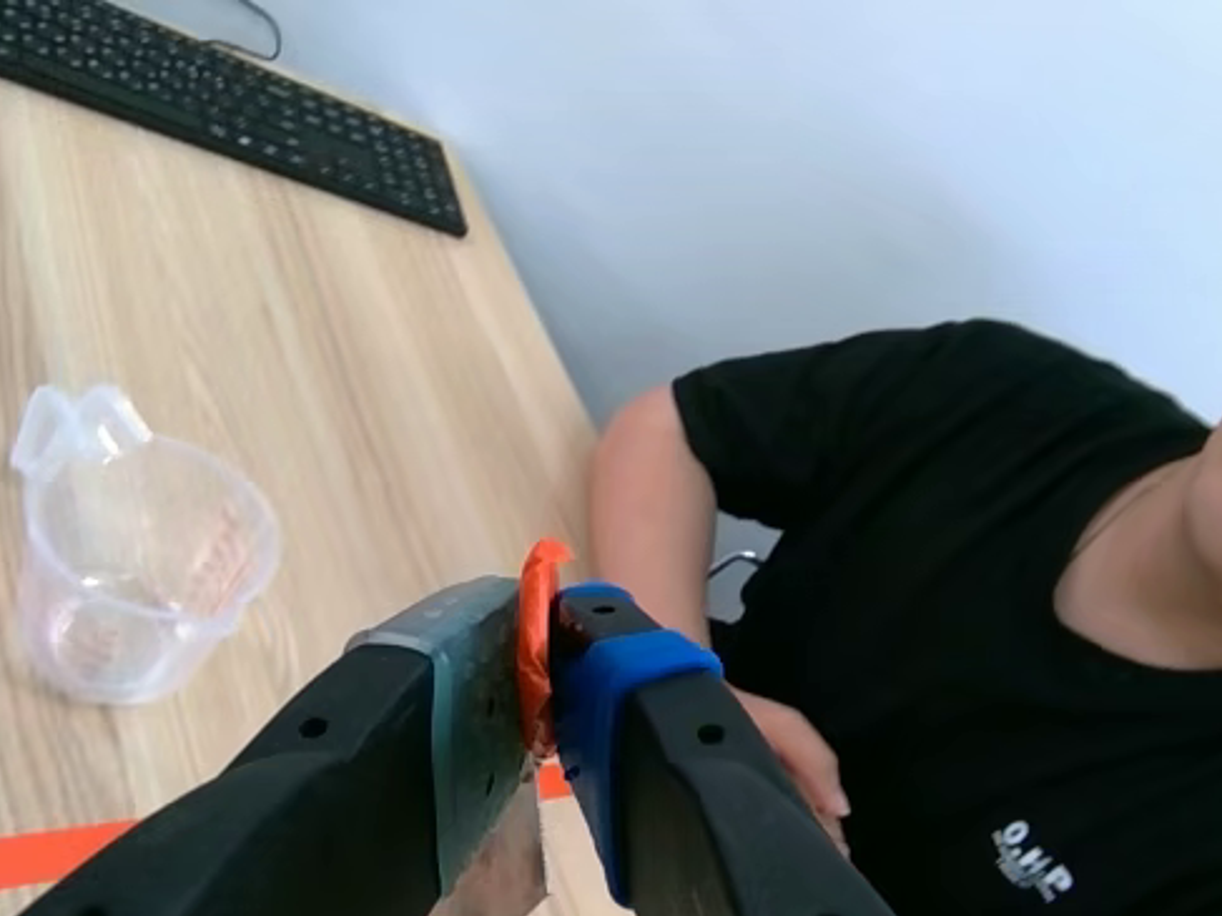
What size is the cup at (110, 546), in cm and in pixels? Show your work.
Physical size: about 10.6 cm
Opposite edges: (33, 660), (181, 442)
Apparent size = sqrt((181 - 33)^2 + (660 - 442)^2) = 263 px
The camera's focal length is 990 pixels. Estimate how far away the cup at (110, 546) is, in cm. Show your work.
Depth = focal length * physical size / apparent size = 990 * 10.6 / 263 = 39.9 cm
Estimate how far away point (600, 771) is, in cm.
10.7
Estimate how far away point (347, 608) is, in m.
0.528
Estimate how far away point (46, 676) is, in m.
0.402
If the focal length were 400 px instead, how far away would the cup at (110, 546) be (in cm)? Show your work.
Depth = focal length * physical size / apparent size = 400 * 10.6 / 263 = 16.1 cm
